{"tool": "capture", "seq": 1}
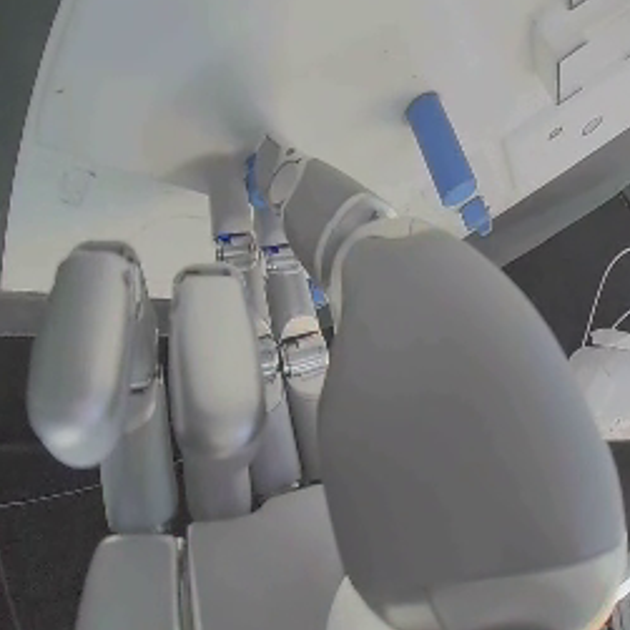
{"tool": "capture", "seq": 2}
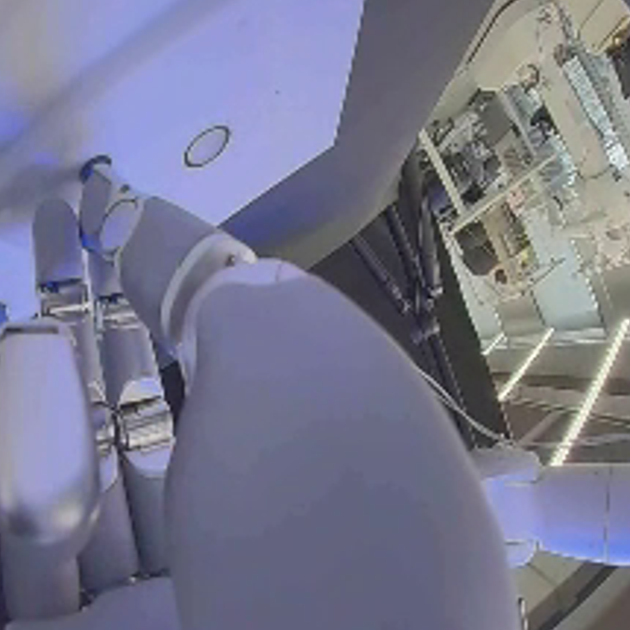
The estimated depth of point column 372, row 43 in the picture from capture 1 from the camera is 108 mm.
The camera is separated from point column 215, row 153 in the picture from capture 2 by 171 mm.
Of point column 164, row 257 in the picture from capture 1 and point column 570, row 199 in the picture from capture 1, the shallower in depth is point column 164, row 257 in the picture from capture 1.
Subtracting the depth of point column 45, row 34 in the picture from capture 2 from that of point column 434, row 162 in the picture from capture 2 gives 3038 mm.
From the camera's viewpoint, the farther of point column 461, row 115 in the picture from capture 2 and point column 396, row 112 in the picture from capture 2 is point column 461, row 115 in the picture from capture 2.
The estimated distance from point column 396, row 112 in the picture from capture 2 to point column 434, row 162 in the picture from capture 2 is 3069 mm.
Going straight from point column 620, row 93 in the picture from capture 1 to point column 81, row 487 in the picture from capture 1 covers 967 mm.
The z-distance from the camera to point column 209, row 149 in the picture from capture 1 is 131 mm.
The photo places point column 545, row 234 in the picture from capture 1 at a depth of 583 mm.
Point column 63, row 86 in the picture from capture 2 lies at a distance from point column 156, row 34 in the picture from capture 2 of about 29 mm.
